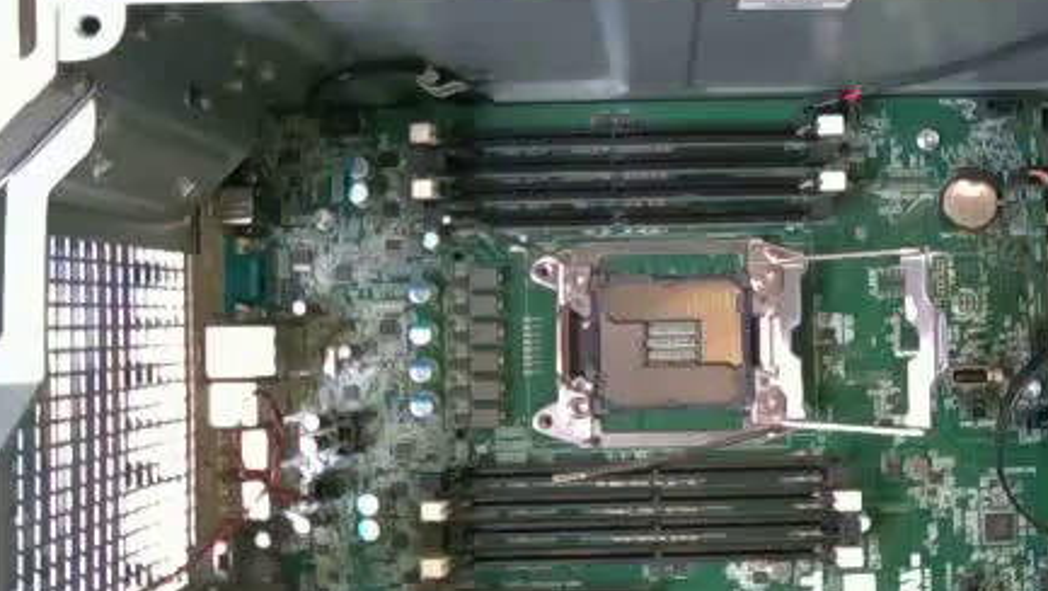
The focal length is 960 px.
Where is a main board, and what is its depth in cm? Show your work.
Position in the image: (632, 369)
Edges: (283, 462), (999, 391)
Apparent size = sqrt((999 - 283)^2 + (462 - 391)^2) = 720 px
Actual size ≈ 26.9 cm
Depth = focal length * actual size / apparent size = 960 * 26.9 / 720 = 35.9 cm
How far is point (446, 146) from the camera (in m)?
0.352
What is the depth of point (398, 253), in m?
0.359
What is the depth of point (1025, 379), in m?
0.307
